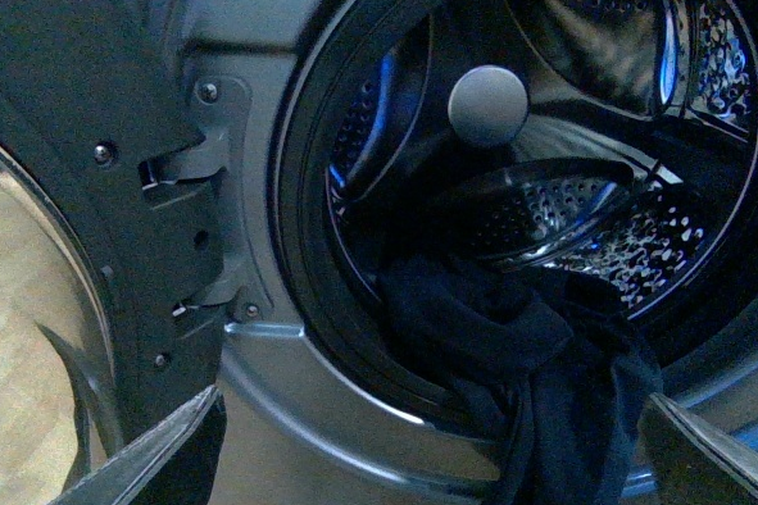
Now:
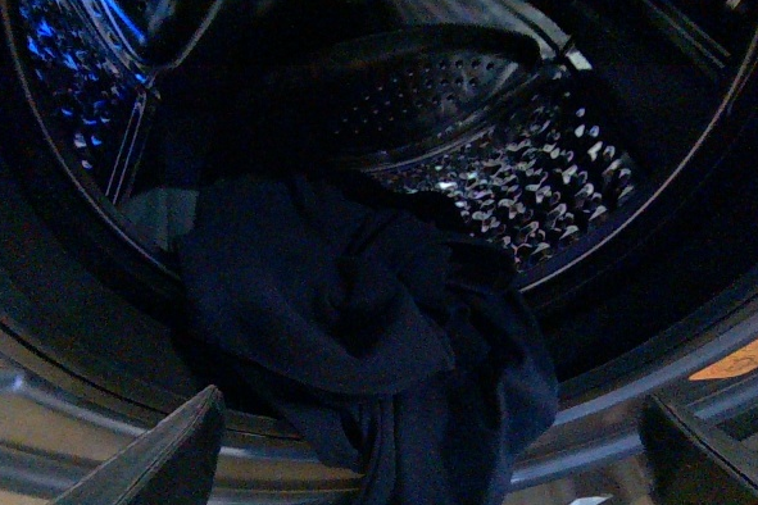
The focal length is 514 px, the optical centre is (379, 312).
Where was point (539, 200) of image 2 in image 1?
[643, 276]
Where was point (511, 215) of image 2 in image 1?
[620, 290]
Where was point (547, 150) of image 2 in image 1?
[647, 241]
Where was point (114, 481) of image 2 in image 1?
on the gripper
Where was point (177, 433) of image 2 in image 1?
on the gripper
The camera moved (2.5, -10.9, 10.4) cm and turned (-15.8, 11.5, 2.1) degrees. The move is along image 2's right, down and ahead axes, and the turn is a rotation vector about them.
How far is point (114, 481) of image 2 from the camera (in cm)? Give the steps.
Same point in image 1: it moves with the camera, so can't triangulate
Depth ~ 7.3 cm
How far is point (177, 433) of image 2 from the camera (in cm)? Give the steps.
Same point in image 1: it moves with the camera, so can't triangulate
Depth ~ 8.3 cm
